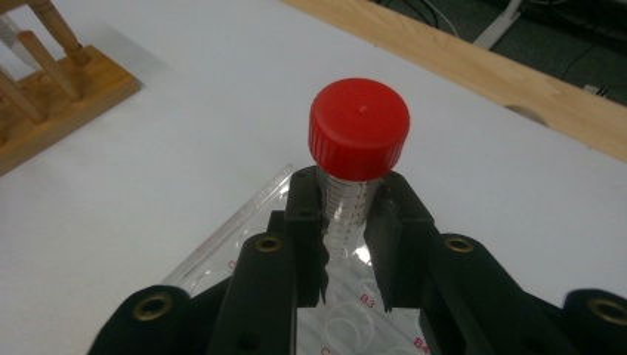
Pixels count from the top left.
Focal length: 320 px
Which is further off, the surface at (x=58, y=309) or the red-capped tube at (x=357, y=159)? surface at (x=58, y=309)
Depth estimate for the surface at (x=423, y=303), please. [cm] 7.7
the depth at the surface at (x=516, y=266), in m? 0.201
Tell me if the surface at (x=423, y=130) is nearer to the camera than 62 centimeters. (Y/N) Y
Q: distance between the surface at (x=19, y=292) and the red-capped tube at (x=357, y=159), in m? 0.236
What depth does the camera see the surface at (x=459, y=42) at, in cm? 35.5
